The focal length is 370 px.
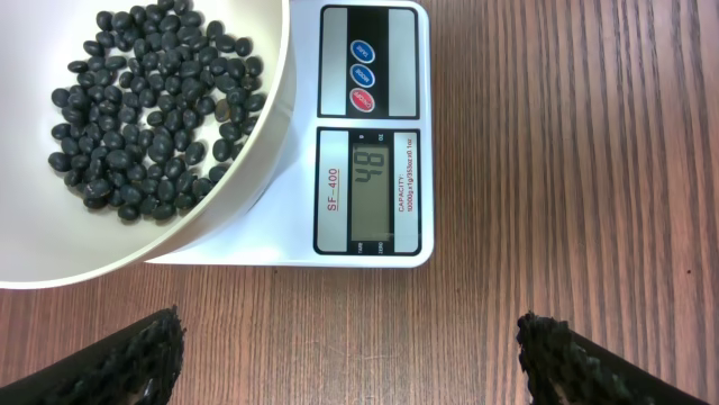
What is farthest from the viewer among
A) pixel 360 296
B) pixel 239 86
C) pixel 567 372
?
pixel 360 296

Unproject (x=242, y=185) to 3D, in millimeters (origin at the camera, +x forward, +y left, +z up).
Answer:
(123, 40, 6)

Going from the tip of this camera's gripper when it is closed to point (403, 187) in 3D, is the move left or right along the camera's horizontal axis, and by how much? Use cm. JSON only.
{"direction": "right", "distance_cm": 2.4}

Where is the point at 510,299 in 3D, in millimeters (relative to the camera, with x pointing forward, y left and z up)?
(197, -81, -52)

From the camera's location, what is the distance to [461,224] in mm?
205

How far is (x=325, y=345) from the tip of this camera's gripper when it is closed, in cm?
11.7

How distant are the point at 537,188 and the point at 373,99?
10.5 cm

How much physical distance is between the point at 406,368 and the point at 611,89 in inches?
7.78

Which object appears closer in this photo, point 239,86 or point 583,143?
point 239,86

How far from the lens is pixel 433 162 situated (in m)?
0.211

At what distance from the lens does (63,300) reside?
21.8 centimetres

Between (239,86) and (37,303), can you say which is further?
(37,303)

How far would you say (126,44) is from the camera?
19.1cm

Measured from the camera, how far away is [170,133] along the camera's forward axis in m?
0.180

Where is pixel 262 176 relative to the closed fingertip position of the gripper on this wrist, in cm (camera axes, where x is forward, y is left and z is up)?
(4.3, 3.6, 4.4)

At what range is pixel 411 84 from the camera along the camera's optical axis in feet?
0.663

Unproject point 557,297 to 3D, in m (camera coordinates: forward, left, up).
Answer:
(0.196, -0.106, -0.051)

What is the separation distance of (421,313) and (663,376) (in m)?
0.127

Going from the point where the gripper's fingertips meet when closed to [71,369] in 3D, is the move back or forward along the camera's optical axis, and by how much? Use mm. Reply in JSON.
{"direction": "back", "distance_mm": 33}

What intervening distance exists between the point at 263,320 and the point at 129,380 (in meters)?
0.134

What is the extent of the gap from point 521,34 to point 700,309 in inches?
7.08

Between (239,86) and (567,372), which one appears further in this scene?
(239,86)

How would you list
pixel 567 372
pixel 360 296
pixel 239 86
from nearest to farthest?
pixel 567 372 → pixel 239 86 → pixel 360 296

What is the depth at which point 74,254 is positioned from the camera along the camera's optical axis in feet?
0.500

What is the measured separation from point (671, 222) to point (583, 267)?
5.4cm

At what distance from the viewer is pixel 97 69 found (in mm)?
190

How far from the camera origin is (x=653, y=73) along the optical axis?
0.688ft
